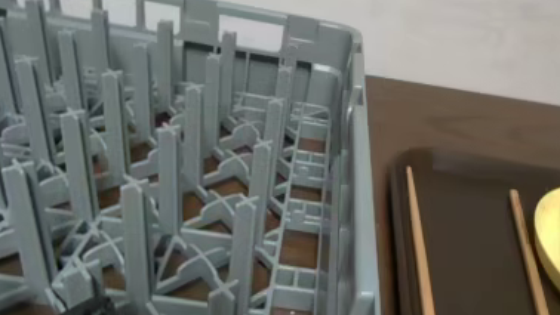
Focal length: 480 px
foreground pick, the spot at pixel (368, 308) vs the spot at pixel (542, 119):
the spot at pixel (368, 308)
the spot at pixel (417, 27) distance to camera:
57.3 centimetres
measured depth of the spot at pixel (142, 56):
37.8 centimetres
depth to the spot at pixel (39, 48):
45.7 centimetres
